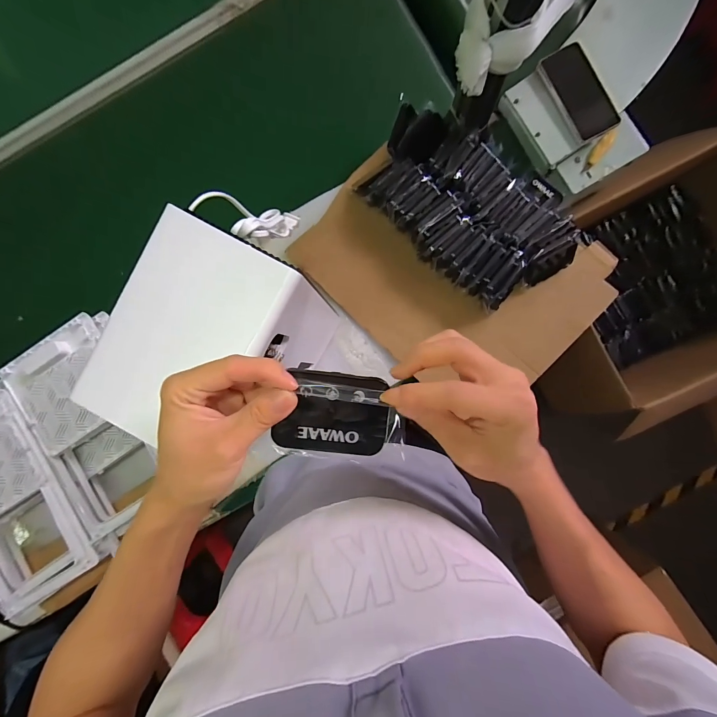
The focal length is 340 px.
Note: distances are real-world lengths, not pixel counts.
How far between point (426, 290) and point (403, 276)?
51 mm

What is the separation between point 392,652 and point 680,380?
3.350 feet

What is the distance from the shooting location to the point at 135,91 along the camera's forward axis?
2.293ft

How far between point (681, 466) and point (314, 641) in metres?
1.69

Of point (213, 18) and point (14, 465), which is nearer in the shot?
point (14, 465)

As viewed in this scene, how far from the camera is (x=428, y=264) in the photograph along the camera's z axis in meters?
0.62

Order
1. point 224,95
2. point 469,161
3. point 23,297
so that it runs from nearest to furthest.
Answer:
point 469,161, point 224,95, point 23,297

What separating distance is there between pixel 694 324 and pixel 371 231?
2.928 feet

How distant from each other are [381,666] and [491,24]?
0.63 metres

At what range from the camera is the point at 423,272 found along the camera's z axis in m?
0.63

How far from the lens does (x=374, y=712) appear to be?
147mm

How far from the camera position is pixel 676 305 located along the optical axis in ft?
2.86

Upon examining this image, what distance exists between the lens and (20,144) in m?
0.67

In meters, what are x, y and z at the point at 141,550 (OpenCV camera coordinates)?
(-0.152, 0.135, 0.237)

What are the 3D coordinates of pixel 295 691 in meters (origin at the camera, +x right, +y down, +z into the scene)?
(-0.031, 0.162, 0.164)

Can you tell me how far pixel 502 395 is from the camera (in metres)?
0.22

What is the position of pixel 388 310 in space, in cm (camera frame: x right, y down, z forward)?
(5.7, -9.2, 64.7)

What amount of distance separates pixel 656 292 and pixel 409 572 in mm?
1059

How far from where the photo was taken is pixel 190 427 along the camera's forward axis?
22.5cm

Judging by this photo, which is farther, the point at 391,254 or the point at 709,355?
the point at 709,355

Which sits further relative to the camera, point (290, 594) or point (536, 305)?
point (536, 305)

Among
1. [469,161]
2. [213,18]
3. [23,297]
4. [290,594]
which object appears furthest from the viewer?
[23,297]

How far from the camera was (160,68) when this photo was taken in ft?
2.30
